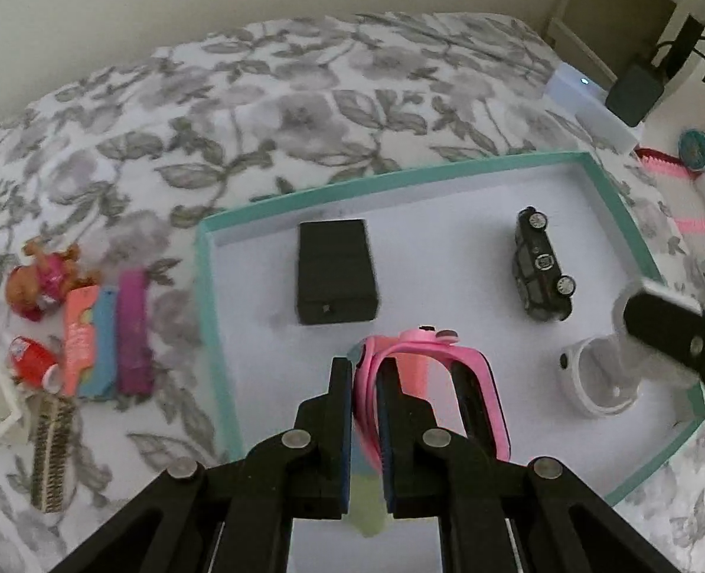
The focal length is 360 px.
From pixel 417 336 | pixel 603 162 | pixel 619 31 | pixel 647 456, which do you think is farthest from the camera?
pixel 619 31

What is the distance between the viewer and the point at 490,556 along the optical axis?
0.044 m

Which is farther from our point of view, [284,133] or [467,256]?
[284,133]

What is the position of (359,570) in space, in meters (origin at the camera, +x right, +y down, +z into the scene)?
(0.003, 0.151, 0.150)

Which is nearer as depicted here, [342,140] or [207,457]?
[207,457]

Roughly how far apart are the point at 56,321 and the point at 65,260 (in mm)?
46

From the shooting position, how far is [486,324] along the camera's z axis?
0.204 m

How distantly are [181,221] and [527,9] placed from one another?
571 mm

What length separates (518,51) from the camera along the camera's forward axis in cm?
33.5

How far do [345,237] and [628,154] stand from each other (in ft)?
1.064

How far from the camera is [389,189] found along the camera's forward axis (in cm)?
22.0

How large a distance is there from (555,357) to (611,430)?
6.8 cm

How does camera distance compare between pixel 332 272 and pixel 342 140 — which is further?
pixel 342 140

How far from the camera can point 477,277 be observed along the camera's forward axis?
0.215 meters

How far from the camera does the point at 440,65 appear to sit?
0.993ft

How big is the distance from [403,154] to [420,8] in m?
0.310

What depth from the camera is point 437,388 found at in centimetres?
18.9

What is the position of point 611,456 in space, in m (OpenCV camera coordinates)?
(0.166, 0.112, 0.171)

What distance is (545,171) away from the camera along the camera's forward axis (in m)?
0.241

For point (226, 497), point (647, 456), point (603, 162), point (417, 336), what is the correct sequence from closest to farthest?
1. point (226, 497)
2. point (417, 336)
3. point (647, 456)
4. point (603, 162)

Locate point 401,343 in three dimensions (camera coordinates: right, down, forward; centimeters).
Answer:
(1.6, 1.9, 12.0)

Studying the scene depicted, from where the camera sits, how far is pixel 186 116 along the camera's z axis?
248mm
